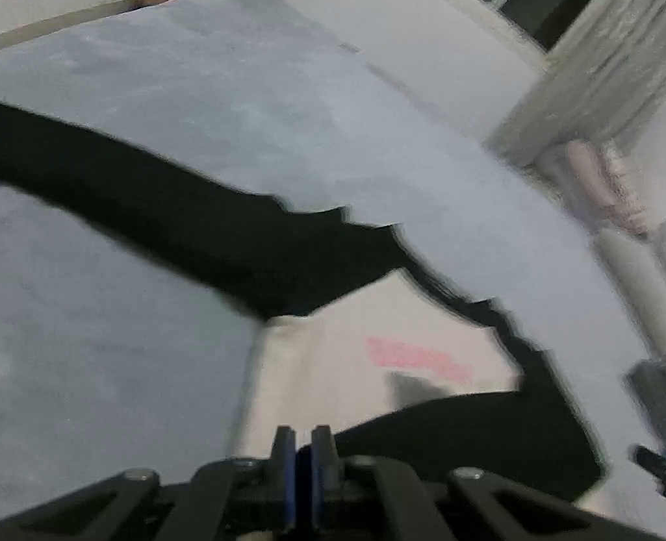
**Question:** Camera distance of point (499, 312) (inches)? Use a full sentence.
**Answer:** Point (499, 312) has a depth from the camera of 20.9 inches.

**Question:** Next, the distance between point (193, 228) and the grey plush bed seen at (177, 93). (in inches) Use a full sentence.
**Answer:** As the crow flies, point (193, 228) to the grey plush bed seen at (177, 93) is 9.7 inches.

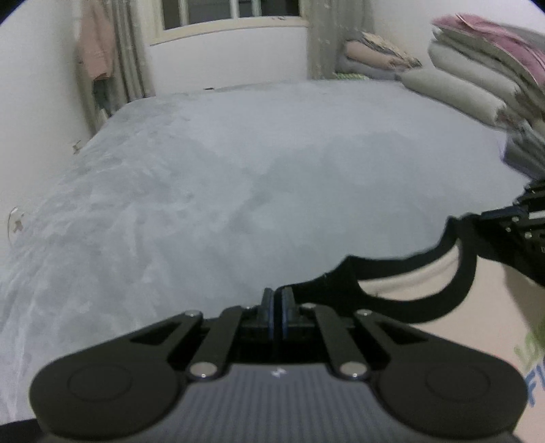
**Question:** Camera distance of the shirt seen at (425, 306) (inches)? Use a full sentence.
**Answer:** The shirt seen at (425, 306) has a depth from the camera of 6.1 inches.

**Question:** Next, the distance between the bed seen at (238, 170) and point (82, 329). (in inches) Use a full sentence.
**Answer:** As the crow flies, the bed seen at (238, 170) to point (82, 329) is 11.2 inches.

